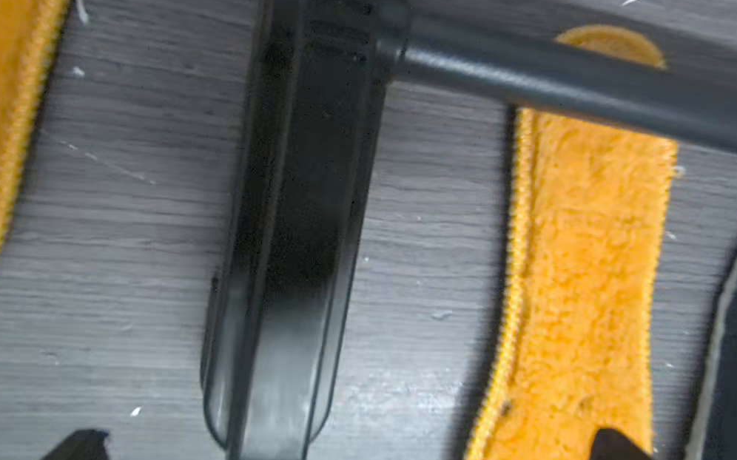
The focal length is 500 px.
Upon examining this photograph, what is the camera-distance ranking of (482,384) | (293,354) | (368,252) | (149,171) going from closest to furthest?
(293,354)
(149,171)
(368,252)
(482,384)

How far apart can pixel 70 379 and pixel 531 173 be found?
156mm

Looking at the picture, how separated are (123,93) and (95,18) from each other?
0.067 feet

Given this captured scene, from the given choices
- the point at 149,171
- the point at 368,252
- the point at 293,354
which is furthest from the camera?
the point at 368,252

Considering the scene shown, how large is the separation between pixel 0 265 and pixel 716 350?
0.248m

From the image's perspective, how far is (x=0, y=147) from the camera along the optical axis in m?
0.126

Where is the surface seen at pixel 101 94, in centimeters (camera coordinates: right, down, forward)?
(-7.7, -3.7, 13.5)

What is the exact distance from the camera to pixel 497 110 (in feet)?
0.537

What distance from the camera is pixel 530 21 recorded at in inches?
6.30

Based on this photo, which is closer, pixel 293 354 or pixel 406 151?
pixel 293 354

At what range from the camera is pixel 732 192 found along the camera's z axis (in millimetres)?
191

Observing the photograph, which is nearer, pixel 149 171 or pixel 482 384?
pixel 149 171

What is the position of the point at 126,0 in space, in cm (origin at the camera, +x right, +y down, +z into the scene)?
(-6.9, -6.1, 13.1)

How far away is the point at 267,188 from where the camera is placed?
0.116 meters

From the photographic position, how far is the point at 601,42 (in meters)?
0.160

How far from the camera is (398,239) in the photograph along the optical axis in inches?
6.49

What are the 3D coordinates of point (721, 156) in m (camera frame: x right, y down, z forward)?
(0.127, -0.026, 0.187)

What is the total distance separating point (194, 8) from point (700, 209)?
18.6 cm

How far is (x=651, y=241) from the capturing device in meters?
0.177

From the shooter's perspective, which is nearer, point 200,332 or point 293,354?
point 293,354

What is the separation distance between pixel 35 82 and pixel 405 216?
0.114 meters

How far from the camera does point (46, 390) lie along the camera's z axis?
14.9 centimetres

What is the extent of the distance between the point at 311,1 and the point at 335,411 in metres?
0.124
